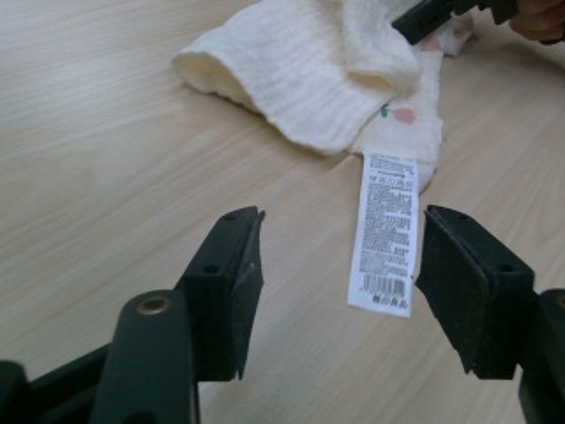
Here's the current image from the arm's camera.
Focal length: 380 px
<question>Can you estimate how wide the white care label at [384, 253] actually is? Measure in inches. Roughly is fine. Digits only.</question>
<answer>1</answer>
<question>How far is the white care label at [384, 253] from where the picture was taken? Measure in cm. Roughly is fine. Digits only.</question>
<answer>18</answer>
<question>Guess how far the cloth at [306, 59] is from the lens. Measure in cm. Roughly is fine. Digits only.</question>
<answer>24</answer>
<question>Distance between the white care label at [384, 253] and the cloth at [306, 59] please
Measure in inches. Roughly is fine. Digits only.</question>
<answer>5</answer>
